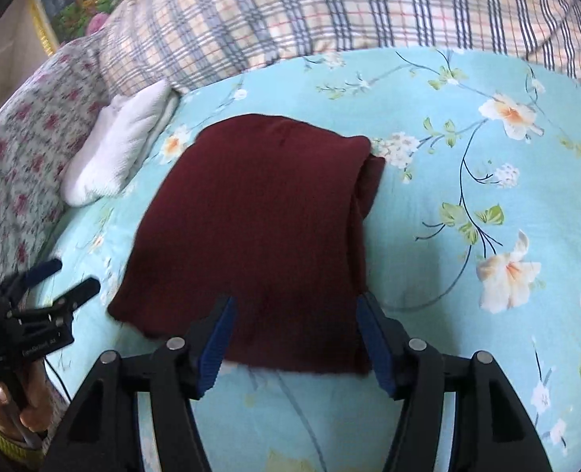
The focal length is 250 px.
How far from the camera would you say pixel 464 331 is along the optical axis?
0.13 meters

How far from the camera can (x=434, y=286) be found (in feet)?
0.52

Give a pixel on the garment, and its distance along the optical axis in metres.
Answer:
[258,231], 0.177 metres

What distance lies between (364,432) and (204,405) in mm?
125

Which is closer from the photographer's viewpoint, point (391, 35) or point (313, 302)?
point (313, 302)

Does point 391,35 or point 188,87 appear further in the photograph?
point 188,87

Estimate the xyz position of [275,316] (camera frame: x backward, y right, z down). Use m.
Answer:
(-0.150, -0.010, 0.052)

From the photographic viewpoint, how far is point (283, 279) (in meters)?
0.16

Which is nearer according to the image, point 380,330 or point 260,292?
point 380,330

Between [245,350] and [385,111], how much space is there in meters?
0.32

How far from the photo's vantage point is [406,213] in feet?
0.69

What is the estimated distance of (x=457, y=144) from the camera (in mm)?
224

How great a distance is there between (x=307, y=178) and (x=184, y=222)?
0.11 m

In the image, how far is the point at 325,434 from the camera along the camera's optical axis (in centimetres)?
12.5

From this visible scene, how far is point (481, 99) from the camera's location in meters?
0.23

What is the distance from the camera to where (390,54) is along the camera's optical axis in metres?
0.31

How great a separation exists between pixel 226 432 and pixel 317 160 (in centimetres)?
24.2

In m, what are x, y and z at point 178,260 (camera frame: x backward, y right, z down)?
(-0.183, -0.091, 0.020)
